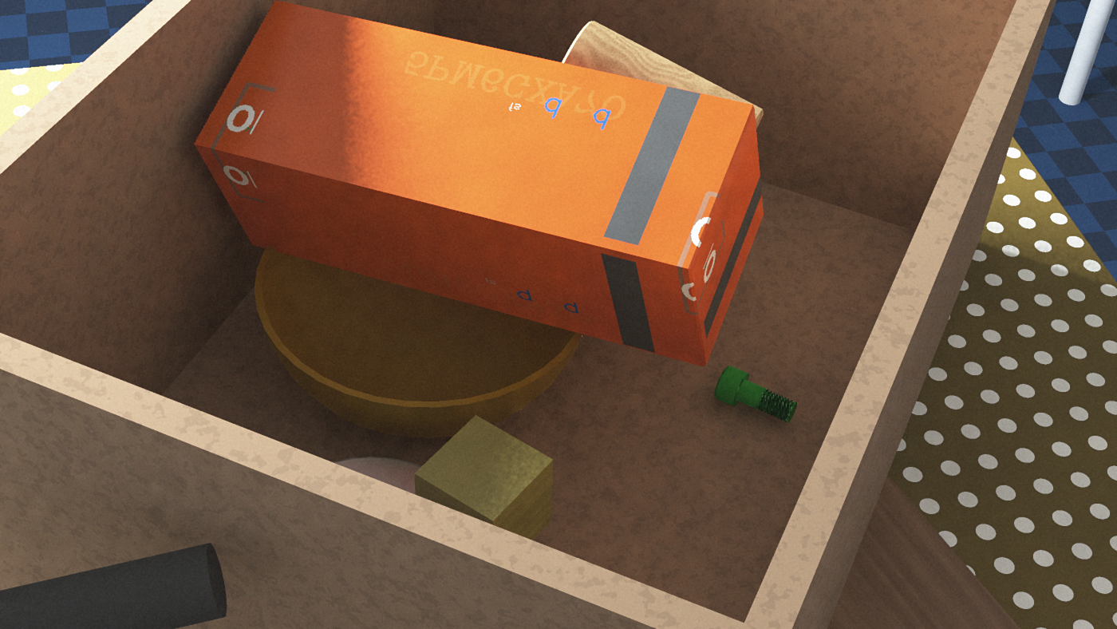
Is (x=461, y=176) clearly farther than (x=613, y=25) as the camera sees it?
No

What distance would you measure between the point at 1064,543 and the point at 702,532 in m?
0.149

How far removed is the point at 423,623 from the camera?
483mm

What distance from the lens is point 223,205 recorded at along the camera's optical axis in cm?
70.5

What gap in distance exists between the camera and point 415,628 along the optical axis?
487 mm

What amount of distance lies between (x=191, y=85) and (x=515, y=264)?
0.143m

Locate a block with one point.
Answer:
(491, 479)

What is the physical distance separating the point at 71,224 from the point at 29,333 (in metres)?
0.041

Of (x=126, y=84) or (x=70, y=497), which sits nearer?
(x=70, y=497)

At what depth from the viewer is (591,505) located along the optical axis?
2.239 feet

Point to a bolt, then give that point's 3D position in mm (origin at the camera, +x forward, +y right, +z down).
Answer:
(751, 394), at (716, 82, 34)

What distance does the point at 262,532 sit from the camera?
488 millimetres

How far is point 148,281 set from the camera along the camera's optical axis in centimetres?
66.6

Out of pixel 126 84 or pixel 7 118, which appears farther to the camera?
pixel 7 118

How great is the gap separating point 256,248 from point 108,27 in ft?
5.037

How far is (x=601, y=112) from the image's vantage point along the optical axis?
62.2cm

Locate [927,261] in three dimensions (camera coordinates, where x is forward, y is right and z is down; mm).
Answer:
(549, 119, -17)

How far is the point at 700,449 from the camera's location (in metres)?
0.708

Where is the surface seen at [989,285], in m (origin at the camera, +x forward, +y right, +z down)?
(0.799, 0.203, -0.014)
